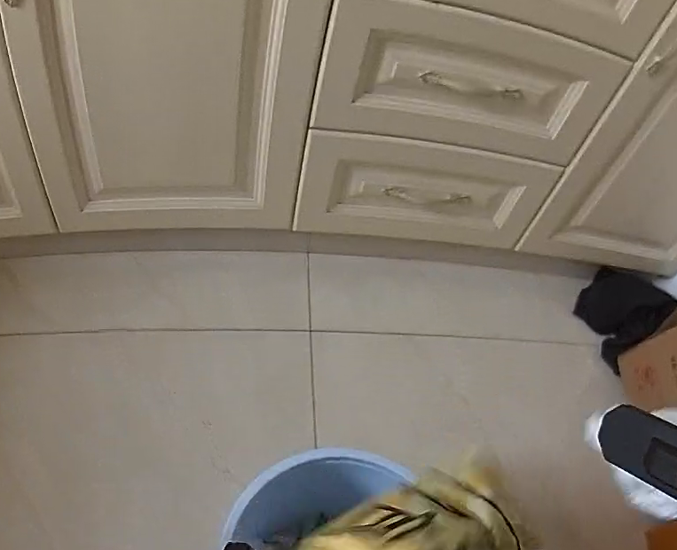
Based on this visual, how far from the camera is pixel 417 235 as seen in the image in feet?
3.160

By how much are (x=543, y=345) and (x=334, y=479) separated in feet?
1.856

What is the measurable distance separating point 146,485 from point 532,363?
682mm

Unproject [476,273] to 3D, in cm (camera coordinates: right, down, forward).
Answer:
(25.9, -0.7, 105.3)

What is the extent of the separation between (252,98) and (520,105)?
13.87 inches

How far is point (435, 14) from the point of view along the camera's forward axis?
2.024 feet

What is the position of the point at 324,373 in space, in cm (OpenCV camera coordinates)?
(-2.3, 15.5, 87.6)

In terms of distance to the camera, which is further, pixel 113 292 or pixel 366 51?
pixel 113 292

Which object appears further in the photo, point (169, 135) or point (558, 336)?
point (558, 336)

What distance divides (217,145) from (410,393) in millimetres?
484

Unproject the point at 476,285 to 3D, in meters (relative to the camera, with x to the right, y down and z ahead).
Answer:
(0.255, 0.014, 1.038)

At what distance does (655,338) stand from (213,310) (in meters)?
0.774

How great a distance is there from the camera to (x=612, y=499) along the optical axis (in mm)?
825

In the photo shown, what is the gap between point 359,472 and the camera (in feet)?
1.864

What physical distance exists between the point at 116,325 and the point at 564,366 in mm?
789

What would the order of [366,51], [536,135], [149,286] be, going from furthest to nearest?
1. [149,286]
2. [536,135]
3. [366,51]

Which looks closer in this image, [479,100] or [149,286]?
[479,100]

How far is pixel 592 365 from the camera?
987 mm

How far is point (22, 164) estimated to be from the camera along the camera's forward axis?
2.416ft

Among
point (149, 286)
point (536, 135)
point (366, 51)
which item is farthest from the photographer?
point (149, 286)

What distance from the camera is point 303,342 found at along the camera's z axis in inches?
35.52

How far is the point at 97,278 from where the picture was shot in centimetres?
91.2

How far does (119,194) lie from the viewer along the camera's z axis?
824 millimetres
